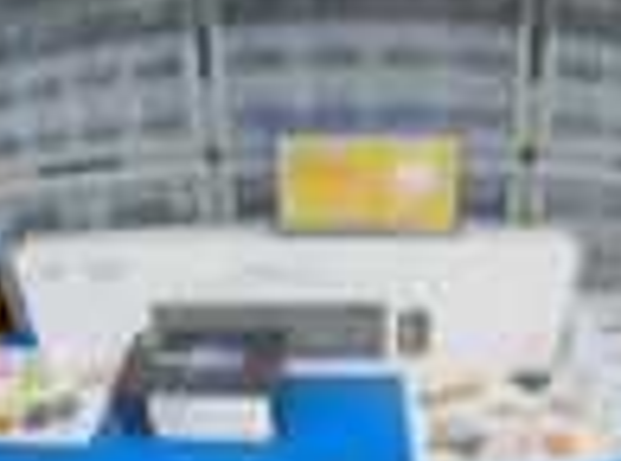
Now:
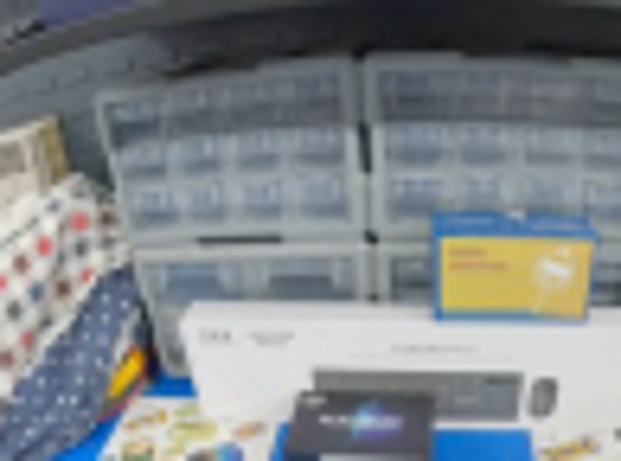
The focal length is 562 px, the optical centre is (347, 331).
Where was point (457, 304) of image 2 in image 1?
[302, 217]
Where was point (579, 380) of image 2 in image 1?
[454, 311]
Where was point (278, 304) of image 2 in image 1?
[113, 231]
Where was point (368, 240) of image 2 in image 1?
[209, 157]
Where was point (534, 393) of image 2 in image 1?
[402, 327]
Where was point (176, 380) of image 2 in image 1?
[24, 332]
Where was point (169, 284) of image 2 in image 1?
[13, 223]
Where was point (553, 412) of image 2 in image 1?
[427, 350]
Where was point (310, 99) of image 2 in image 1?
[149, 7]
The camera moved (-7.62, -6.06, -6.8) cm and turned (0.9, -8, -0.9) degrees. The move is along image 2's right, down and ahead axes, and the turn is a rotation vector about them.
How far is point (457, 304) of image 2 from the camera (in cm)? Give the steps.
Match in image 1: (302, 217)
Lens distortion: small
With the camera's turn undone = (302, 217) rotated by (-0.9, 8, 0.9) degrees = (382, 226)
Parallax in y = 226 − 304 = -78 px
Pixels from centre = 226 − 331 = -105 px
Depth = (focal length × move down − pixels from centre × move ahead) / parallax = (562 × (-6.06) − (-105) × (-6.8)) / (-78) = (-3405.72 − 714) / (-78) = -4119.72 / (-78) = 52.8 cm
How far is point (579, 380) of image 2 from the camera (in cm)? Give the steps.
Match in image 1: (454, 311)
Lens distortion: too large to triangulate
Depth ≈ 55.2 cm
